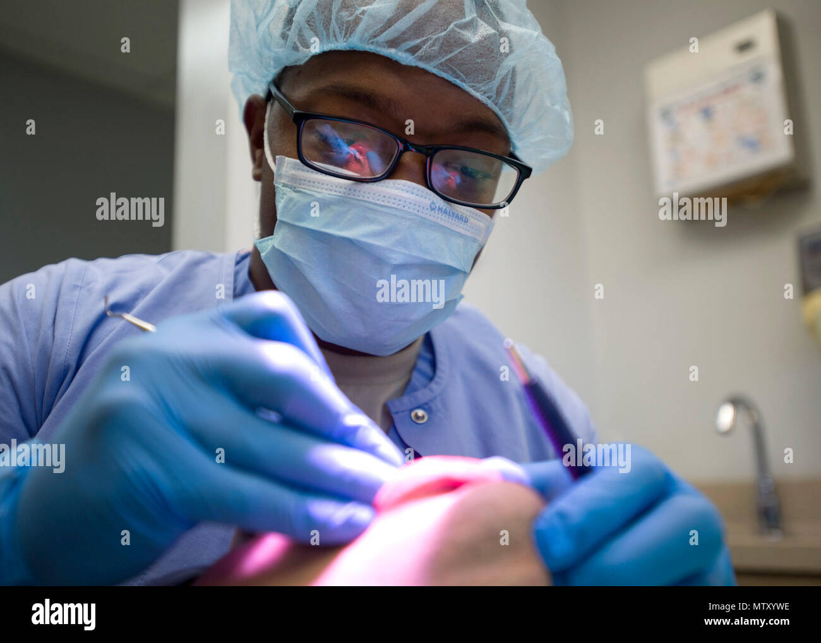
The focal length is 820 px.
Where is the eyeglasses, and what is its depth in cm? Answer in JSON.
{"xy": [386, 151], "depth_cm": 47.0}
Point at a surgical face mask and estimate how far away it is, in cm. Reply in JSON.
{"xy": [368, 254], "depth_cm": 46.9}
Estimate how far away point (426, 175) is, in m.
0.476
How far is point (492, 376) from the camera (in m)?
0.573
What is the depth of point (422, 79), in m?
0.468
